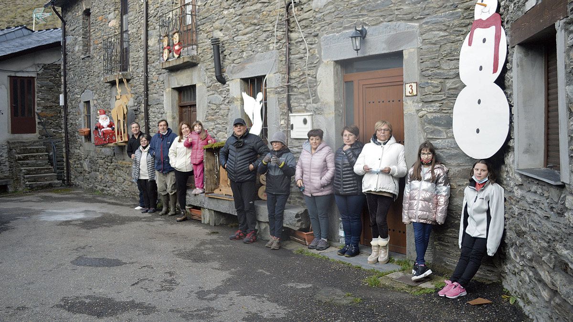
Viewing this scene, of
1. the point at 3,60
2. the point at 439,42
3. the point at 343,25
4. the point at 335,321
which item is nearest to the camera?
the point at 335,321

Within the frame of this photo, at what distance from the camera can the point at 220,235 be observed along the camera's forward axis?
7789mm

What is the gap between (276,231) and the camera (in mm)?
6996

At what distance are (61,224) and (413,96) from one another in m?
6.25

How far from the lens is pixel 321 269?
5.92m

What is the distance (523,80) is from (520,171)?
0.75 metres

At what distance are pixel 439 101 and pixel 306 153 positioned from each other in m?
1.85

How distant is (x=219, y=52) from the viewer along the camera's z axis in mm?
8938

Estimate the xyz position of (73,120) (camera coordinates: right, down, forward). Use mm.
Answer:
(-6234, -1187, 15477)

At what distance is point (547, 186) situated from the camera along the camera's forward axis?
3818 mm

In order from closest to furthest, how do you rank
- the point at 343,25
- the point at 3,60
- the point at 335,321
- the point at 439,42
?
the point at 335,321 → the point at 439,42 → the point at 343,25 → the point at 3,60

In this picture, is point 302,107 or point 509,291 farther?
point 302,107

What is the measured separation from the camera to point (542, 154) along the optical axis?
437 cm

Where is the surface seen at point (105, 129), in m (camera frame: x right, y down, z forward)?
(-4.23, -0.74, 12.38)

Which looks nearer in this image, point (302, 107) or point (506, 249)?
point (506, 249)

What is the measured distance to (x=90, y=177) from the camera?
14.4m

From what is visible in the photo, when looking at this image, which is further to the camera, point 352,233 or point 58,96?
point 58,96

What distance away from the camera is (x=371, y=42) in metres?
6.34

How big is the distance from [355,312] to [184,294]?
1.69 m

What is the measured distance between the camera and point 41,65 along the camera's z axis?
16188mm

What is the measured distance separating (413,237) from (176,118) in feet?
20.5

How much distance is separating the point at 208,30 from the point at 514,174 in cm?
627

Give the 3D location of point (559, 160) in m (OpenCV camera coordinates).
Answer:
(2.09, 0.00, 4.05)
